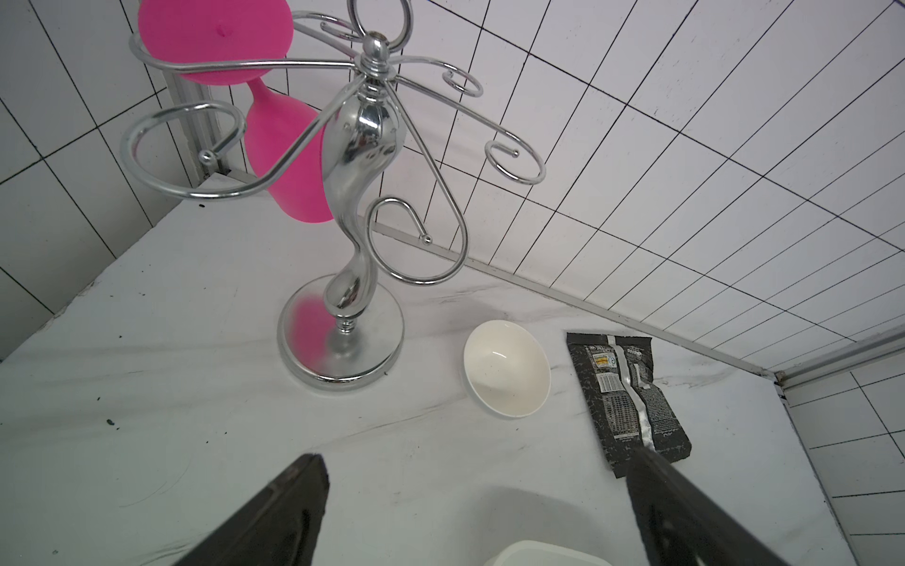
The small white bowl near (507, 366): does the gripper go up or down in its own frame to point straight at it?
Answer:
down
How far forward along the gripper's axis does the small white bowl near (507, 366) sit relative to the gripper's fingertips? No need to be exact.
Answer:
29 centimeters
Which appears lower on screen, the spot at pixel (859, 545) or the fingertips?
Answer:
the spot at pixel (859, 545)
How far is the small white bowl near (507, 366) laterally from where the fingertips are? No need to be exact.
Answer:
5 centimeters to the right
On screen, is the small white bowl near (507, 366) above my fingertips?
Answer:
yes
